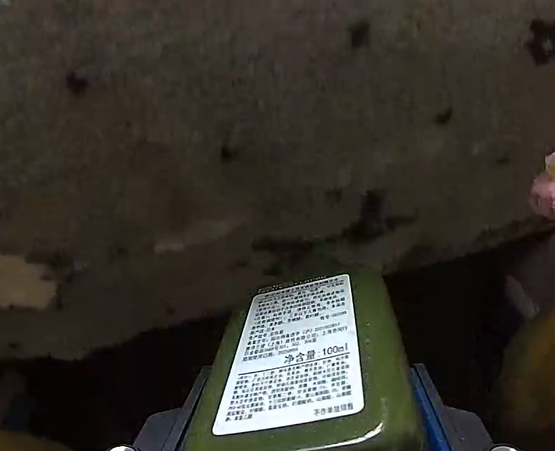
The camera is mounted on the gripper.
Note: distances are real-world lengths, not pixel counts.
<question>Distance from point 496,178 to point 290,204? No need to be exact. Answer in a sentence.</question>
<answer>It's about 5 inches.</answer>
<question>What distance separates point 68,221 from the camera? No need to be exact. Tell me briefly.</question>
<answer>Roughly 6 inches.</answer>
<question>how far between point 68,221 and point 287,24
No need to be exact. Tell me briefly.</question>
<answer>Roughly 4 inches.</answer>
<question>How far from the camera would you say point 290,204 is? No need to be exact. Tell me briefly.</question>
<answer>Estimated at 8 inches.</answer>
